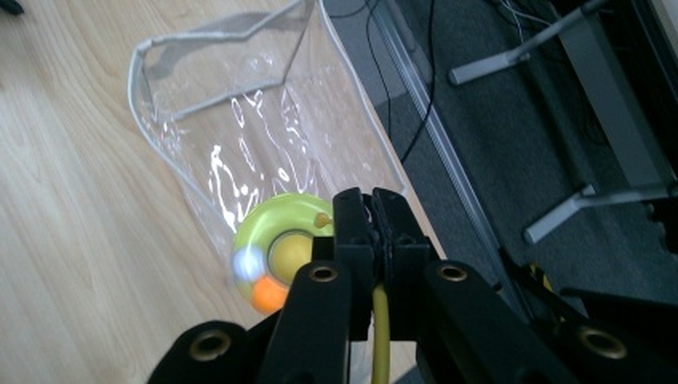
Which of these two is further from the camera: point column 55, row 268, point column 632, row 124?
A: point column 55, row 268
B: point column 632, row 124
B
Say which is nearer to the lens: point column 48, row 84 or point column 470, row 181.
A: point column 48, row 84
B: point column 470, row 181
A
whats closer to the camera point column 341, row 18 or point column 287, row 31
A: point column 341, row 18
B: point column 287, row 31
B
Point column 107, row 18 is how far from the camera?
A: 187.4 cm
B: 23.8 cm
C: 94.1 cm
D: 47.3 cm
D
